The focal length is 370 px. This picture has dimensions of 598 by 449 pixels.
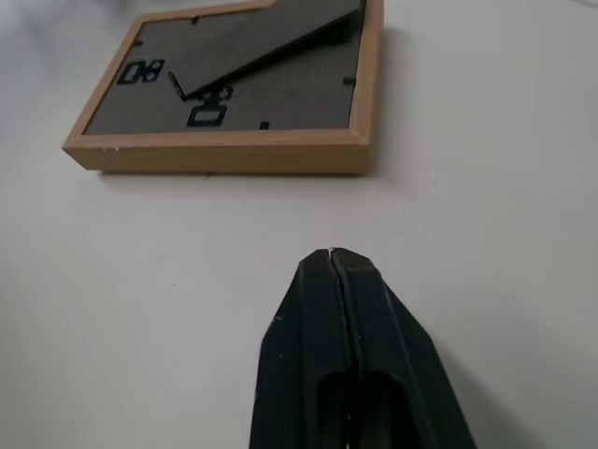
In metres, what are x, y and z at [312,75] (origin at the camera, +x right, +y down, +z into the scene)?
(0.009, -0.072, 0.177)

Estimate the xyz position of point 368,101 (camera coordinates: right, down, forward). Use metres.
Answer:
(0.033, -0.054, 0.163)

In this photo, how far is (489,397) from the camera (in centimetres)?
10.8

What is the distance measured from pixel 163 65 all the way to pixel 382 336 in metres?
0.211

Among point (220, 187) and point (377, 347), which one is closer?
point (377, 347)

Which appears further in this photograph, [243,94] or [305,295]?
[243,94]

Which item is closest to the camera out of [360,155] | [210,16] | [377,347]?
[377,347]

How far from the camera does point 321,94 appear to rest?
0.170 meters

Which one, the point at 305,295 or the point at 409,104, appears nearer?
the point at 305,295

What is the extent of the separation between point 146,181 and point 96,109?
0.168ft

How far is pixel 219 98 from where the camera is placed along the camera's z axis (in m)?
0.187

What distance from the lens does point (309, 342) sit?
0.200 feet

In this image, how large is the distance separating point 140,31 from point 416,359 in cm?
26.5

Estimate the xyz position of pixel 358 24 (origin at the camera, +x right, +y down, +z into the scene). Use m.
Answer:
(0.033, -0.101, 0.186)

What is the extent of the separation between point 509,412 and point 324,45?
172mm

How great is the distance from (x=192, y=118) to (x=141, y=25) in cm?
10.9

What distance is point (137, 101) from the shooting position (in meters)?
0.205

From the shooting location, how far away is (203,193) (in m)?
0.191

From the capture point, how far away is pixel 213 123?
0.590 feet

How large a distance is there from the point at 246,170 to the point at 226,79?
0.166ft

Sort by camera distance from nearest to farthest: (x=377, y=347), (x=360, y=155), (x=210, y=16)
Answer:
(x=377, y=347) → (x=360, y=155) → (x=210, y=16)

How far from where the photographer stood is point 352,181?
0.558 ft

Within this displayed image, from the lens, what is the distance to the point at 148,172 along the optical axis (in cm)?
21.0
